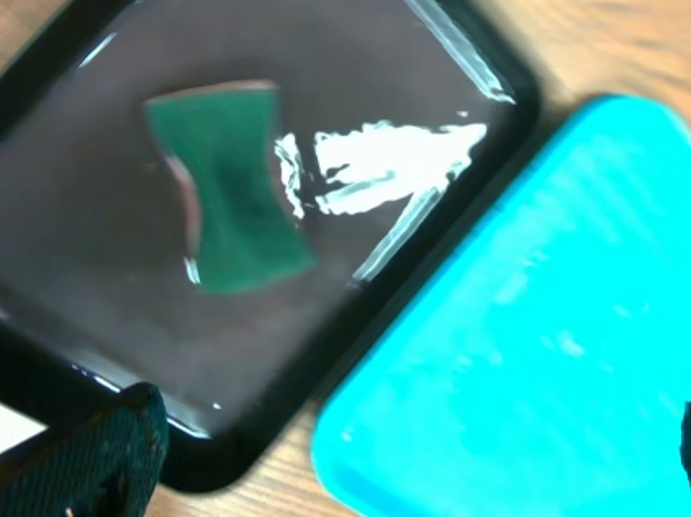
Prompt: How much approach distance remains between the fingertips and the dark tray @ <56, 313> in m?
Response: Around 0.135 m

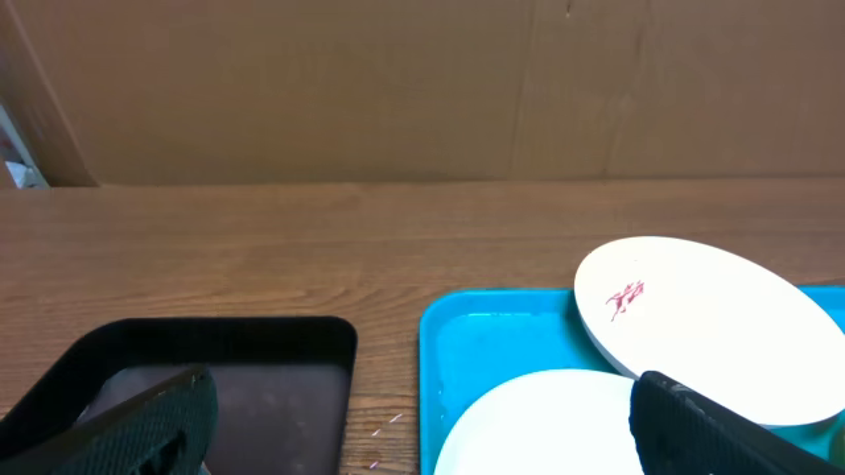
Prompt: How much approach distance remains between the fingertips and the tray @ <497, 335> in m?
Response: Around 0.202 m

